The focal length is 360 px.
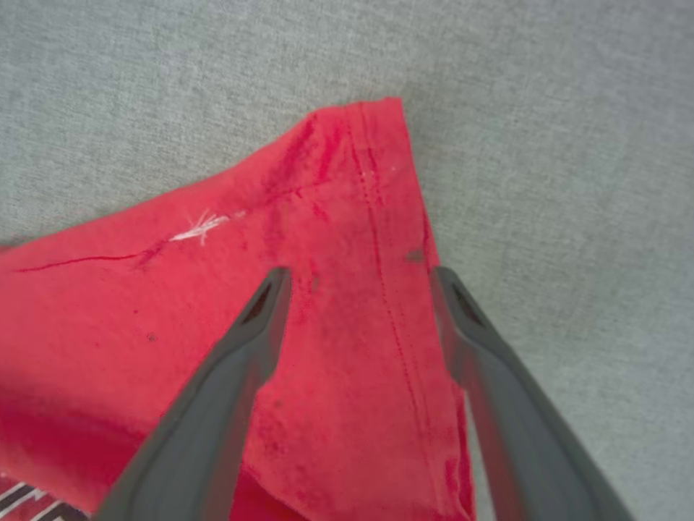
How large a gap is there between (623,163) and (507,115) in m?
0.05

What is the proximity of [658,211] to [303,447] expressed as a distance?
0.18m

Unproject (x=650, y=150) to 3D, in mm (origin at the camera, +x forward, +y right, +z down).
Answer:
(129, 116, -42)

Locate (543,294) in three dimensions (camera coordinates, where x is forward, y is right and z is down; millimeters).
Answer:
(143, 80, 14)

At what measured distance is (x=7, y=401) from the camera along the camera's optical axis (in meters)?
0.15

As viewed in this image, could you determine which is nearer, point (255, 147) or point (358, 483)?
point (255, 147)

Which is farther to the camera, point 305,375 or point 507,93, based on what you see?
point 305,375

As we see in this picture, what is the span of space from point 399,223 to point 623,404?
0.456 feet

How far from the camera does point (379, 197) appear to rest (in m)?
0.13

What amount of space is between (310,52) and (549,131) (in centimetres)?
9.1

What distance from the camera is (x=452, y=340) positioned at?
84mm

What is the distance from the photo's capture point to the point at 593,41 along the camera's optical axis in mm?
121

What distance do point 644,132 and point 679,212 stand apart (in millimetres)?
37

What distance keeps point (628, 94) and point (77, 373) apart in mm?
245

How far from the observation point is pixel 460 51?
0.12 m

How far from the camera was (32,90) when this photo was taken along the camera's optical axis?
0.12m

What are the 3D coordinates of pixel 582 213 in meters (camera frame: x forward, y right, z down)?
(0.134, 0.092, -0.019)

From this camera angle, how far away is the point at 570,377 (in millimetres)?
154

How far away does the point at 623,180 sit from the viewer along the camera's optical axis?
131mm

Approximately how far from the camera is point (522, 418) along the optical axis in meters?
0.06

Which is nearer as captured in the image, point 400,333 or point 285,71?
point 285,71
